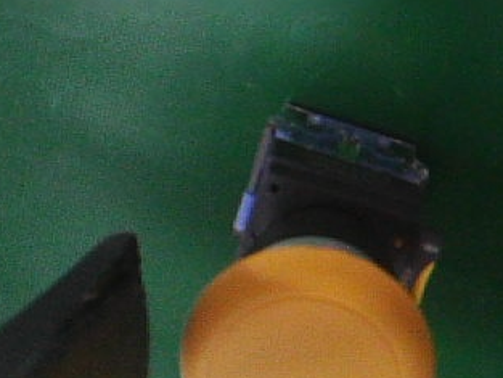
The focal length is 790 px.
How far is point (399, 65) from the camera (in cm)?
18.0
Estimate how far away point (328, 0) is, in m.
0.18
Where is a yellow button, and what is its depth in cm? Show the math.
Position in the image: (307, 353)
Edge pixels: (182, 361), (434, 361)
Size in the image = 434 − 182 = 252 px
Real size ≈ 3.7 cm
Depth = focal length × real size ÷ size in the image = 790 × 3.7 ÷ 252 = 11.6 cm
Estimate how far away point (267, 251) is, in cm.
12.1
